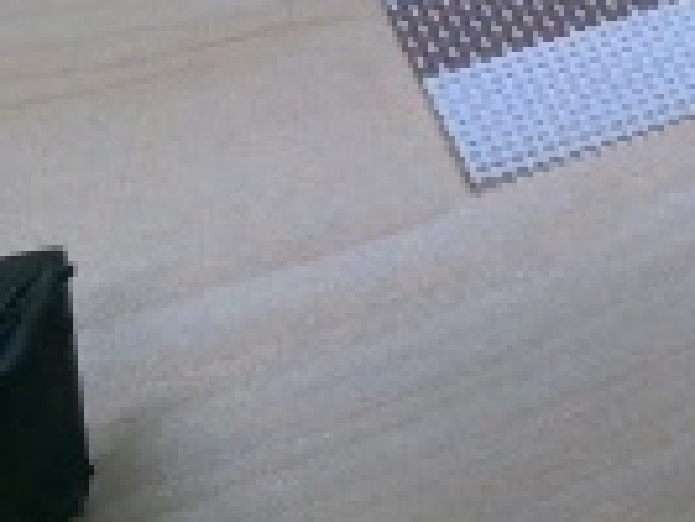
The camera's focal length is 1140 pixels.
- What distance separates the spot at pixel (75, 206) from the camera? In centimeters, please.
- 11.9 cm.
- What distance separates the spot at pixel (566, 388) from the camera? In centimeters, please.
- 10.7 cm.
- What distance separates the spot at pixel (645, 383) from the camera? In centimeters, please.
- 10.7 cm.
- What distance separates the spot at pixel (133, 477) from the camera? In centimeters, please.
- 10.5 cm.
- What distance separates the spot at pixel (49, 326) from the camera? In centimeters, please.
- 8.4 cm.
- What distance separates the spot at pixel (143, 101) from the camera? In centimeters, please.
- 12.5 cm.
